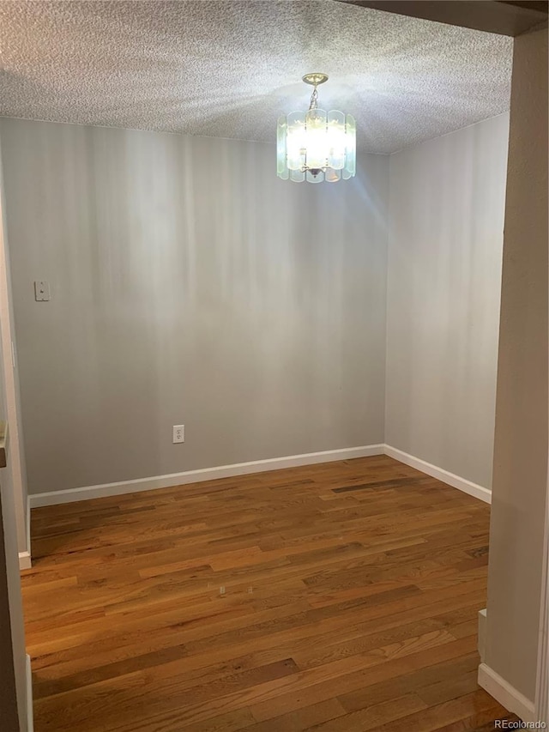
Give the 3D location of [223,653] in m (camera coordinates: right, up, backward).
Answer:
(-0.18, -1.03, -1.99)

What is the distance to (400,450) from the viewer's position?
161 inches

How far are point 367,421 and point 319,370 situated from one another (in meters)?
0.58

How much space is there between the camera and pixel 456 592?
7.72ft

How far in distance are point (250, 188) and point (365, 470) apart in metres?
2.06

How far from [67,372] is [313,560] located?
5.86 ft

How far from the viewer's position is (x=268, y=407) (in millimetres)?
3842

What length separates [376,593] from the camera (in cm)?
235

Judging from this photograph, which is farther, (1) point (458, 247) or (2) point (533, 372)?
(1) point (458, 247)

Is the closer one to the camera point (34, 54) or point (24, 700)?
point (24, 700)

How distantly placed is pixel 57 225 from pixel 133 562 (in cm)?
191

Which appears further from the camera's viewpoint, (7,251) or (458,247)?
(458,247)

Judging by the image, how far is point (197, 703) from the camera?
1.76 metres

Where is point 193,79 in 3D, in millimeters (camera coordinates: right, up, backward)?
(-354, 1249, -2432)

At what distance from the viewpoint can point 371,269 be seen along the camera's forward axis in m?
4.04

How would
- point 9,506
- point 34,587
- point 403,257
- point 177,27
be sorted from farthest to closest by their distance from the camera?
point 403,257 > point 34,587 > point 177,27 > point 9,506

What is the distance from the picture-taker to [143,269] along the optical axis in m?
3.40

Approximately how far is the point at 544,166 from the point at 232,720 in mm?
1816

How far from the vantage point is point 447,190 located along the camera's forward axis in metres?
3.49

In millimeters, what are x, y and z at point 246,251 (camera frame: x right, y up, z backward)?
(-182, 749, -3635)

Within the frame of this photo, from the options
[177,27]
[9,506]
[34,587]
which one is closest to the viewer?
[9,506]

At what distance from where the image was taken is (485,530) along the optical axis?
2.93 m

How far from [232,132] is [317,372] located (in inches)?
65.4
